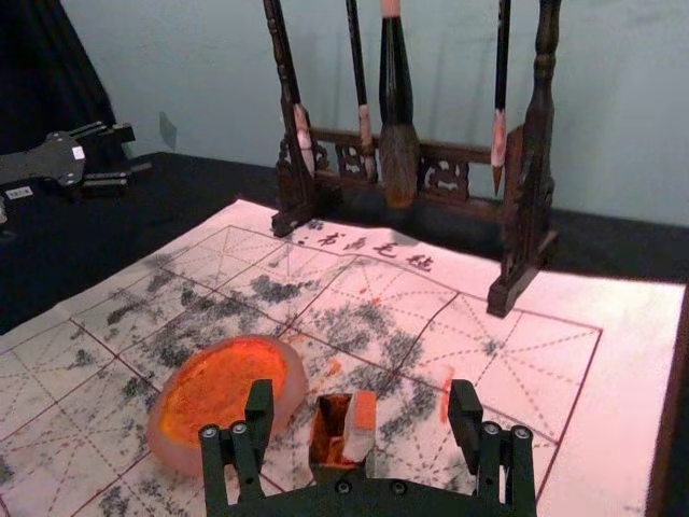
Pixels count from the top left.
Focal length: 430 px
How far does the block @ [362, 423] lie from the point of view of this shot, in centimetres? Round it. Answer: 17 cm
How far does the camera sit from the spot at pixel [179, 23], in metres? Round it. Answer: 0.65 m
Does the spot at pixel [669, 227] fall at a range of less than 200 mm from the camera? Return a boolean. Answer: False
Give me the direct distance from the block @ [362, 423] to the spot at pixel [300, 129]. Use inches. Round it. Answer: 13 in
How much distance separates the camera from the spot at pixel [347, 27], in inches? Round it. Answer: 19 in
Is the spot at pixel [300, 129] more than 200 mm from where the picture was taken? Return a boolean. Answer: True
